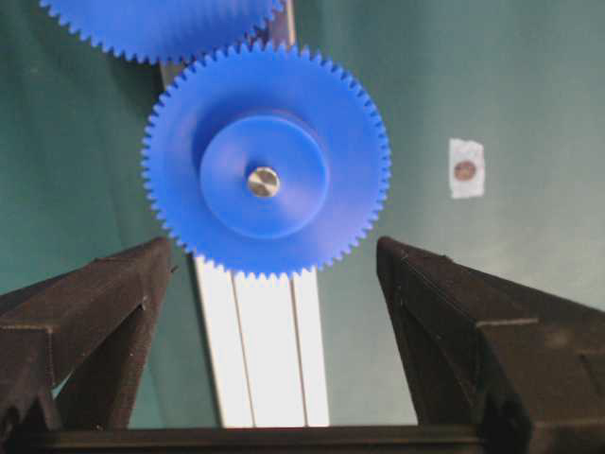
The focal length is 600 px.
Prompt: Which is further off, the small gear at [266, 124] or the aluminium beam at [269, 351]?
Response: aluminium beam

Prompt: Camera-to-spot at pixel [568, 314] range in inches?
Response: 3.9

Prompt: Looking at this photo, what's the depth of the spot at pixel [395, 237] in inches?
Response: 13.1

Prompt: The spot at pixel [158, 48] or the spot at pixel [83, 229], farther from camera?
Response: spot at pixel [83, 229]

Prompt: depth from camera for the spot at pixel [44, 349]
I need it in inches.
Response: 3.8

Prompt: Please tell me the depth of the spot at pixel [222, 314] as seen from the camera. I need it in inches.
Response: 12.9

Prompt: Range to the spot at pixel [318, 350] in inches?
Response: 13.4

